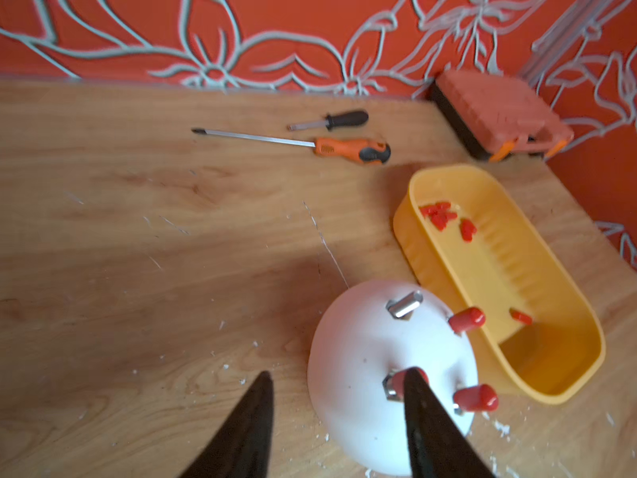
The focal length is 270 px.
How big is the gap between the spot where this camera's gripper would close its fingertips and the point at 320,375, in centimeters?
7.9

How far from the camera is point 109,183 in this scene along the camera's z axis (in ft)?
0.900

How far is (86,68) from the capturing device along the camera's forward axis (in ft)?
1.097

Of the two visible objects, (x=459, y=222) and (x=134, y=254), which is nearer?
(x=134, y=254)

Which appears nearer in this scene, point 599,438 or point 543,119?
point 599,438

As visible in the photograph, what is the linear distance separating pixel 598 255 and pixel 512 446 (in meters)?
0.405

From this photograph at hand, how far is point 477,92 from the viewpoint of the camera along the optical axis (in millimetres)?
491

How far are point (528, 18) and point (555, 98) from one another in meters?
0.197

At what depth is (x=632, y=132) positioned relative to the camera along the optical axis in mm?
483

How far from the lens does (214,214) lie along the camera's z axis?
28.9 centimetres

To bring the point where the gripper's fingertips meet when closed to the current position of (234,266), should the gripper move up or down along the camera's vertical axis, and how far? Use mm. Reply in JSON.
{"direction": "up", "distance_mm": 23}

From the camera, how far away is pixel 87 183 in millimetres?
269

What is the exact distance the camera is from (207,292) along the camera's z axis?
0.250 m

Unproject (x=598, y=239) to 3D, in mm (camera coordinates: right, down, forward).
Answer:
(534, 1, 475)

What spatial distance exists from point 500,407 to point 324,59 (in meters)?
0.496

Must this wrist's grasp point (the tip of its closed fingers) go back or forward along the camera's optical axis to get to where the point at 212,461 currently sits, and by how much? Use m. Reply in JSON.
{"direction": "back", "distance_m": 0.033}

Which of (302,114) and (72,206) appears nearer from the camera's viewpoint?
(72,206)

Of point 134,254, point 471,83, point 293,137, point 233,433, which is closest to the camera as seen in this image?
point 233,433

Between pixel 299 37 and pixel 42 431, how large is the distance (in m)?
0.463

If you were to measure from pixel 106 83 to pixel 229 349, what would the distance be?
0.330 metres

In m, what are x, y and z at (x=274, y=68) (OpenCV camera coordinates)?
(-0.067, -0.246, 0.411)

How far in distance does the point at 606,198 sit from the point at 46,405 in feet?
2.918

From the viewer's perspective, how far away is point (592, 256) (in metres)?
0.441

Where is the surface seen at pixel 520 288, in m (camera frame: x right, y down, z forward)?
(0.268, 0.061, 0.339)

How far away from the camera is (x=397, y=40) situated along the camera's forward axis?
44.0 centimetres

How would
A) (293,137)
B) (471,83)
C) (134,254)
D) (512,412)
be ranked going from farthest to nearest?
(471,83) > (293,137) > (512,412) > (134,254)

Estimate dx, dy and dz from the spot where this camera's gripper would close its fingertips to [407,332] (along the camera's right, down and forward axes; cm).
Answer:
(4.6, 0.3, 5.9)
